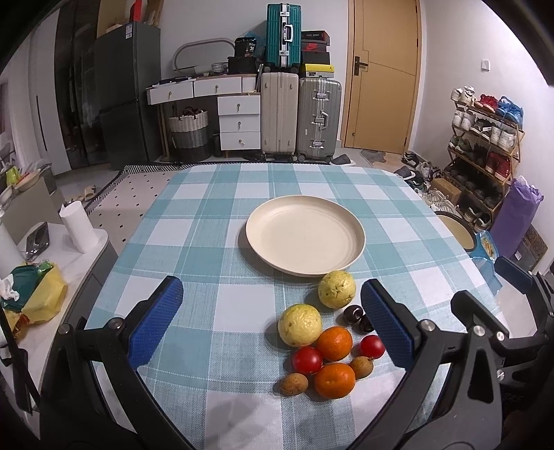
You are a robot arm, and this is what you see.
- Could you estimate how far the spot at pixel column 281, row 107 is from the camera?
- It's roughly 174.0 cm from the lens.
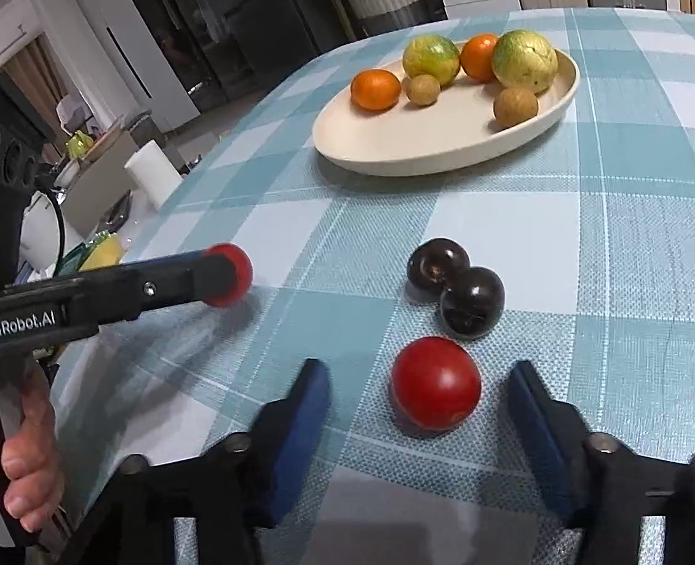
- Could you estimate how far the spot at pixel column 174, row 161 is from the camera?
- It's roughly 164.2 cm from the lens.
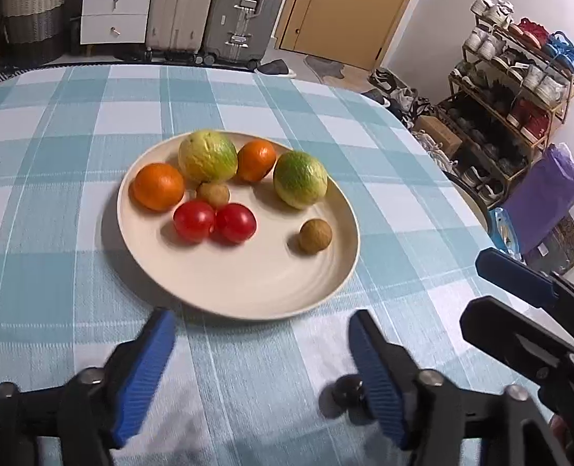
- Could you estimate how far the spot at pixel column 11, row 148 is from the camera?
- It's roughly 25.8 cm from the lens.
